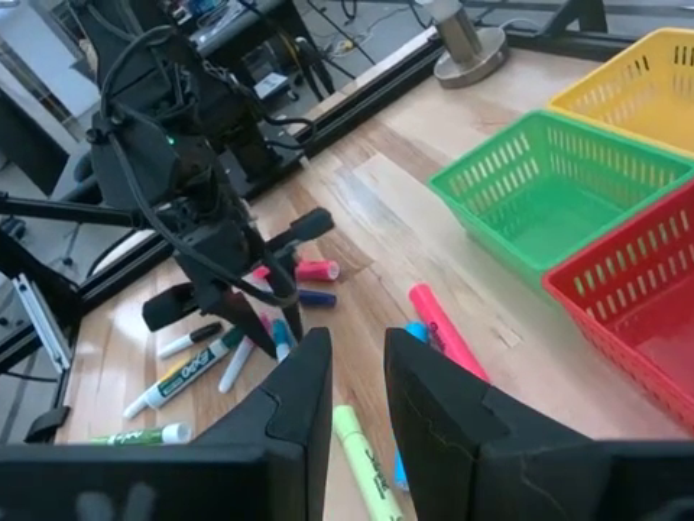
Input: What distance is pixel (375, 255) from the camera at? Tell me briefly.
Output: Looks like 46.2 cm.
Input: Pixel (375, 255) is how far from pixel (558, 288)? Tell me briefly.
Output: Straight line: 20.5 cm.
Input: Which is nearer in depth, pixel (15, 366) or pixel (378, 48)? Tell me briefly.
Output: Pixel (15, 366), by the look of it.
